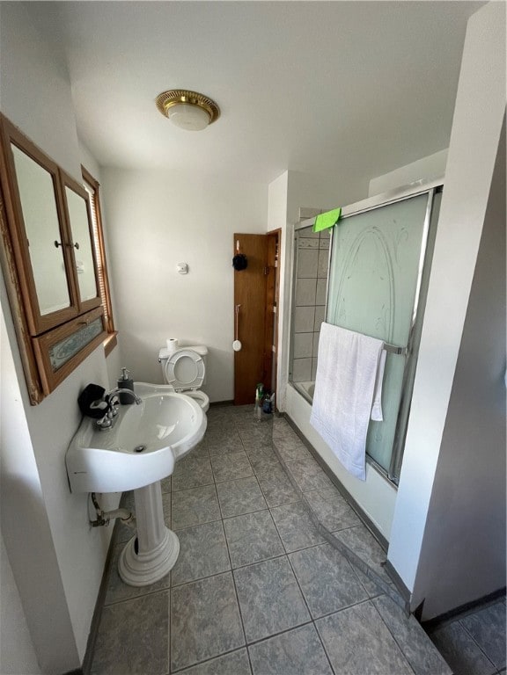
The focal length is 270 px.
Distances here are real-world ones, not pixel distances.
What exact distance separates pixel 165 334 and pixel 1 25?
209 centimetres

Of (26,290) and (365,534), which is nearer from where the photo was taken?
(26,290)

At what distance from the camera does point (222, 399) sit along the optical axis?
298 centimetres

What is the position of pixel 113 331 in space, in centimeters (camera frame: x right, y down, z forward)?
(-124, -5, 235)

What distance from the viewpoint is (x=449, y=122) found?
1.45m

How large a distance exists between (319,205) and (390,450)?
202cm

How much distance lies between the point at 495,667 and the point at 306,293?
230 cm

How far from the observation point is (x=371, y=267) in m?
1.55

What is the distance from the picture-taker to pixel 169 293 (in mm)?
2557

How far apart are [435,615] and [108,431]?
1.78 metres

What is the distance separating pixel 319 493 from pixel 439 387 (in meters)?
1.24

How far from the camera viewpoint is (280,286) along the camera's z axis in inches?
99.6

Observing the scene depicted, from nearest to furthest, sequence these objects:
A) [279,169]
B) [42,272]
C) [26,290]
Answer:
[26,290] < [42,272] < [279,169]

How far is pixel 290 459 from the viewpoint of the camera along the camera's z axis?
2.16 metres

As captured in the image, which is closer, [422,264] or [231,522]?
[422,264]

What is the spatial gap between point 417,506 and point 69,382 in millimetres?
1531

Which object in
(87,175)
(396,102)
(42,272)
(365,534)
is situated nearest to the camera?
(42,272)

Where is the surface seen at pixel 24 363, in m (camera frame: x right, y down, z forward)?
(-0.62, 0.07, 0.71)

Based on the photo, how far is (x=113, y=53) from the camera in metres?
1.02

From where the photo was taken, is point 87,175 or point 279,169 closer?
point 87,175

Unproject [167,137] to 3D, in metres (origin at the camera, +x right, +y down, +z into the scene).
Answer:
(-0.54, -1.27, 1.68)

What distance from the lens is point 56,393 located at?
3.02 ft

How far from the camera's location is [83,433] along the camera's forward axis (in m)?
1.09
